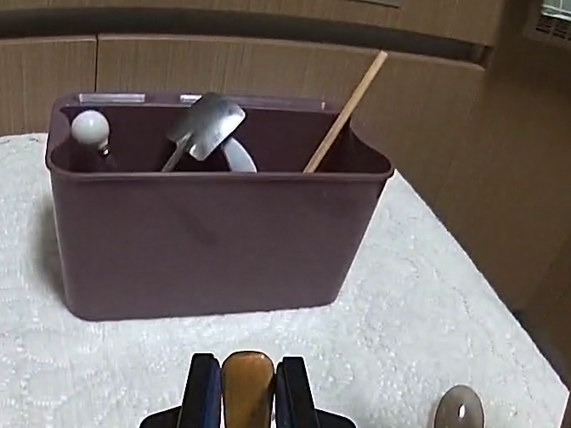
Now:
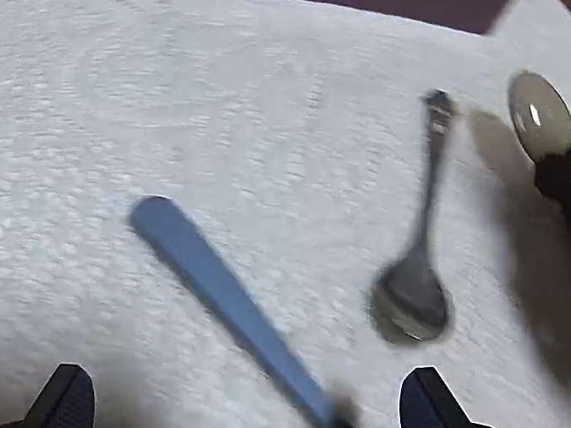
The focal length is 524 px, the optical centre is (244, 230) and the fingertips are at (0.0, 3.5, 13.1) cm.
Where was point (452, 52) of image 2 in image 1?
[284, 340]
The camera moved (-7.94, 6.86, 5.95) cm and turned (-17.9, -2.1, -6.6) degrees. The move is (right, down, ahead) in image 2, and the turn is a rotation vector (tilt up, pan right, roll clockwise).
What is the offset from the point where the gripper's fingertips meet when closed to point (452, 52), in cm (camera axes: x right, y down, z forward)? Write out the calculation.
Match in image 1: (284, 340)
Lens distortion: too large to triangulate
Depth by eye ≈ 25.7 cm
Right of the camera ≈ 11.3 cm
Down from the camera ≈ -9.7 cm
From the fingertips = (right, down, depth) - fingertips = (11.3, -9.7, 25.7) - (0.0, 3.5, 13.1) = (11.3, -13.2, 12.6) cm
Between the fingers? no
